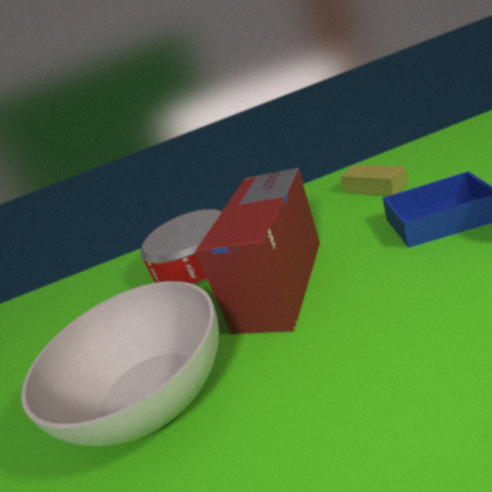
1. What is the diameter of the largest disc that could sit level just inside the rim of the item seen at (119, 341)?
about 11.2 cm
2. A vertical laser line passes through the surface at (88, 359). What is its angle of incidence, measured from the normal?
about 54°
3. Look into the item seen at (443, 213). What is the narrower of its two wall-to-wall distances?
about 4.4 cm
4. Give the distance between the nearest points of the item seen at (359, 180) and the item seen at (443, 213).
about 3.6 cm
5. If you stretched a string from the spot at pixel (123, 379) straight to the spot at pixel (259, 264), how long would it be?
about 12.2 cm
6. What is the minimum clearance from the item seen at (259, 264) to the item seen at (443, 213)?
about 5.8 cm
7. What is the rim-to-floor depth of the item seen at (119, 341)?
about 4.1 cm
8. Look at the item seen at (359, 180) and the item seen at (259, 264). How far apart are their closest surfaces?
about 8.5 cm
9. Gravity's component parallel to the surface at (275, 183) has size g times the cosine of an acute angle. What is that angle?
about 90°
